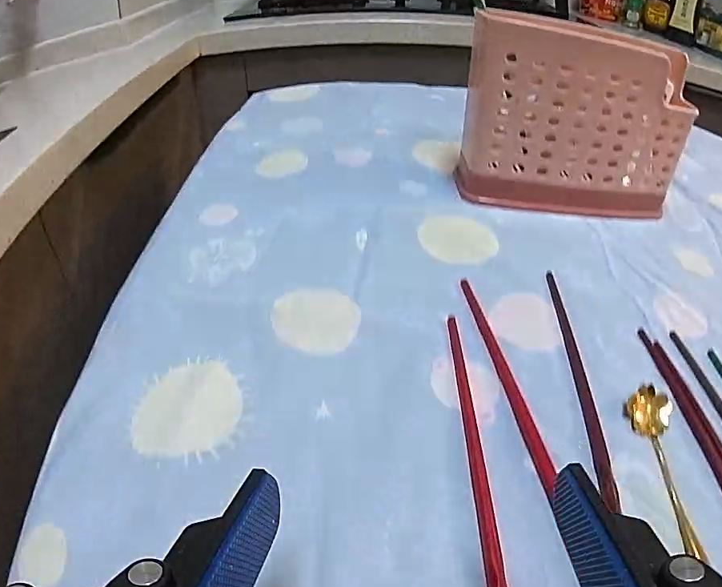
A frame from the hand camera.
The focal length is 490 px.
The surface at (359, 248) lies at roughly 321 millimetres from the camera.
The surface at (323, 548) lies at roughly 174 millimetres from the camera.
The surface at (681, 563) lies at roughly 61 millimetres from the camera.
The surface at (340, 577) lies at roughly 166 millimetres from the camera.
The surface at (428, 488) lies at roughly 194 millimetres from the camera.
